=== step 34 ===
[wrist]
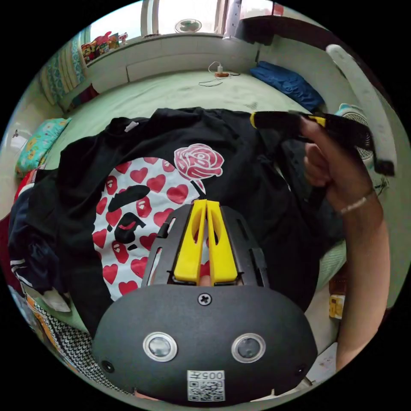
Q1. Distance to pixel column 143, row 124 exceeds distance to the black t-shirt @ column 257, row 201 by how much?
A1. 3.1 cm

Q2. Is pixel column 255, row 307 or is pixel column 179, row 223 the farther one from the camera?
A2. Pixel column 179, row 223

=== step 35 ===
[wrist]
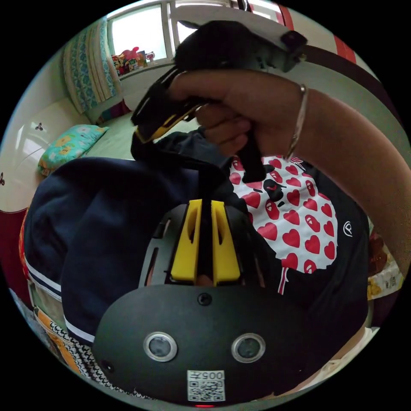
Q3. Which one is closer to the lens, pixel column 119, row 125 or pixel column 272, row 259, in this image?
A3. Pixel column 272, row 259

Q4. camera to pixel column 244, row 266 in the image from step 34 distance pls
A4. 6.6 cm

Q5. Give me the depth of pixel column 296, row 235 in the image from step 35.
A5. 19.4 cm

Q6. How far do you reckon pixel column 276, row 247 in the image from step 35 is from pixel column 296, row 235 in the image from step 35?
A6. 5.3 cm

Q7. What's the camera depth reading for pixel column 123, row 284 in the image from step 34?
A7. 15.5 cm

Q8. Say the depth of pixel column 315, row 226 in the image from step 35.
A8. 19.4 cm

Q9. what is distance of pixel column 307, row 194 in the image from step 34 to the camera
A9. 19.1 cm

